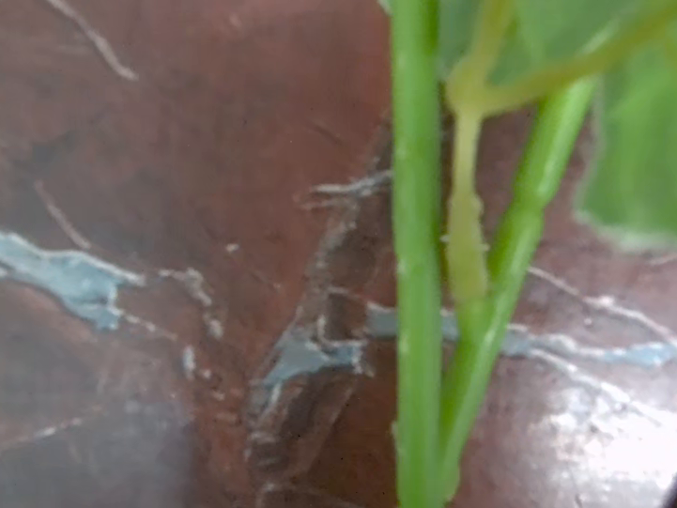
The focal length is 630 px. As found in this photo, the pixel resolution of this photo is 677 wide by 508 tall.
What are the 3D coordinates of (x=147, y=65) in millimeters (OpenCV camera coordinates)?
(-23, -21, 78)

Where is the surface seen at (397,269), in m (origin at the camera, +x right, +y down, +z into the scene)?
(0.007, 0.002, 0.080)

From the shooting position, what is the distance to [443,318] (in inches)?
3.26

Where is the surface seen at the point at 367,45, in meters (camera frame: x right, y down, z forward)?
(0.003, -0.023, 0.076)

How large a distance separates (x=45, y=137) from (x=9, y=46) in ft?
0.04

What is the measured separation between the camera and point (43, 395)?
9.0 cm

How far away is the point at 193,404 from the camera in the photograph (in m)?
0.09

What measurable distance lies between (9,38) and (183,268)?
0.110 ft

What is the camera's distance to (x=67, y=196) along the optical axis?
8.2 centimetres

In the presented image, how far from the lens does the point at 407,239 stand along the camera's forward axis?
0.08 m

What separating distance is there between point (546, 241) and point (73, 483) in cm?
7.5

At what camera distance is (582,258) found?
0.264ft

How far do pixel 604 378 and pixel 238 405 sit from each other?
0.163 feet

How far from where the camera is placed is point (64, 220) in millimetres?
83

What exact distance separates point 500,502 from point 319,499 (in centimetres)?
2.6

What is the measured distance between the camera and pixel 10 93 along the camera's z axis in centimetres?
8.0

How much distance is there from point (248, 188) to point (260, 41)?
0.02m

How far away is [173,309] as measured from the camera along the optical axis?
0.09 meters
